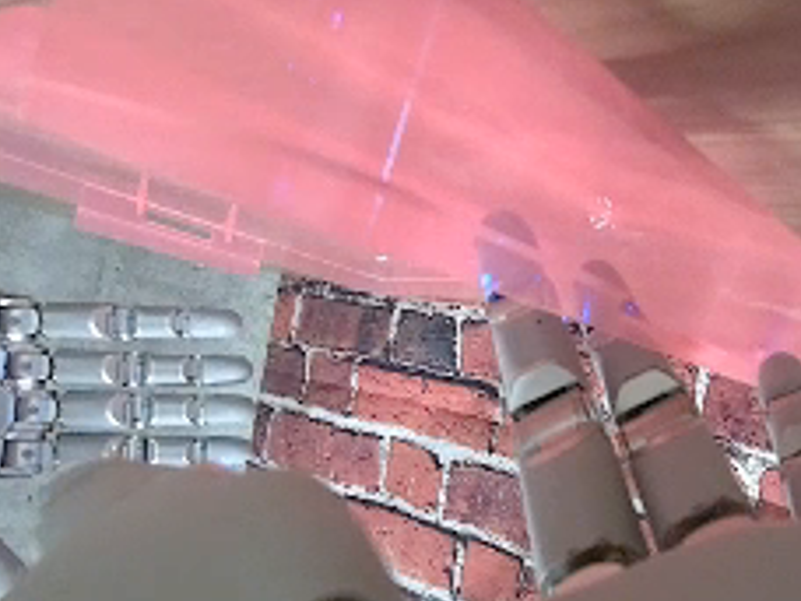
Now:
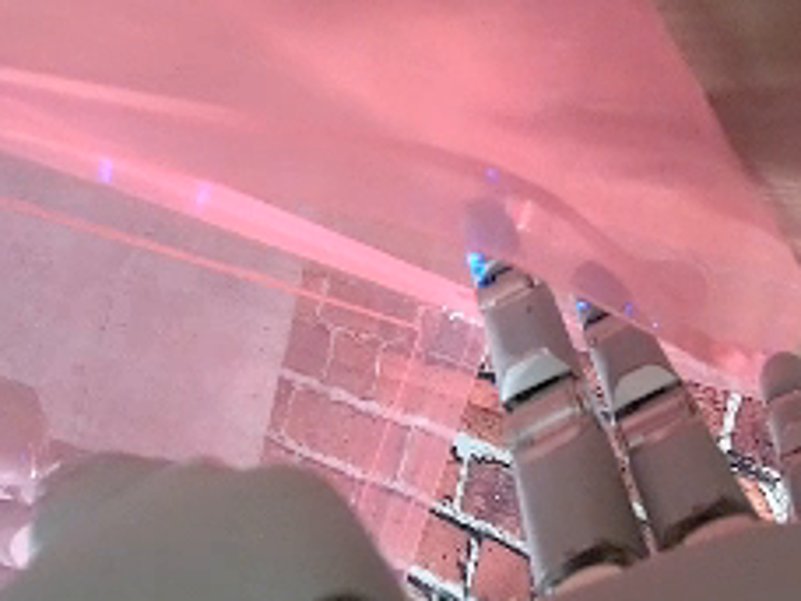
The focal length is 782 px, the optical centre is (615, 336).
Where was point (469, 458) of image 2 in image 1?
[449, 464]
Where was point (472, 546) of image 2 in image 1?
[457, 550]
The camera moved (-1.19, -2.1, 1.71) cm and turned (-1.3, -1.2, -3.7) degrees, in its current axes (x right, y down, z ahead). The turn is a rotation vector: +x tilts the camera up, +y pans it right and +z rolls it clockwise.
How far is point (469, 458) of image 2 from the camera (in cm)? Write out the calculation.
Same point in image 1: (449, 464)
Lens distortion: small, but non-square pixels can throw off triangulation
Estimated depth: about 80.8 cm
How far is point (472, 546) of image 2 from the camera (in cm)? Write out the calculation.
Same point in image 1: (457, 550)
Lens distortion: small, but non-square pixels can throw off triangulation
Estimated depth: about 78.2 cm
